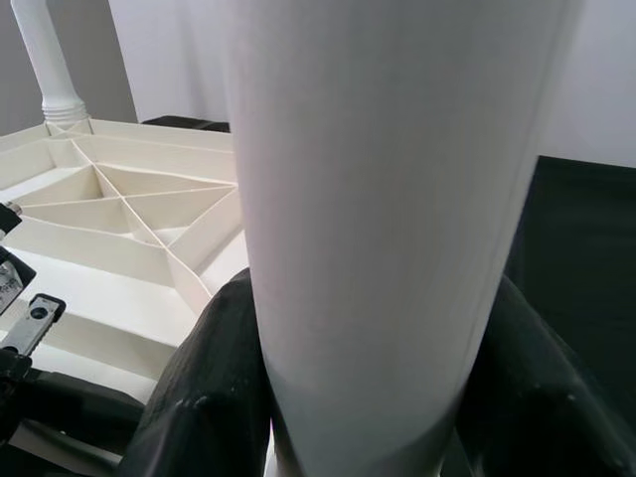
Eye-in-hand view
The camera sees the spot at pixel (425, 450) at a depth of 6.4 cm.
From the lens, the spot at pixel (294, 409) is about 6.2 cm away.
The range from the camera to the spot at pixel (609, 100) is 45.9 cm.
Weighing the spot at pixel (455, 127) against the spot at pixel (36, 66) for camera distance, the nearer is the spot at pixel (455, 127).
The spot at pixel (413, 74) and the spot at pixel (5, 452) differ in depth, and the closer of them is the spot at pixel (413, 74).
In the real scene, the spot at pixel (413, 74) and the spot at pixel (5, 452) are separated by 23.3 cm, point to point.
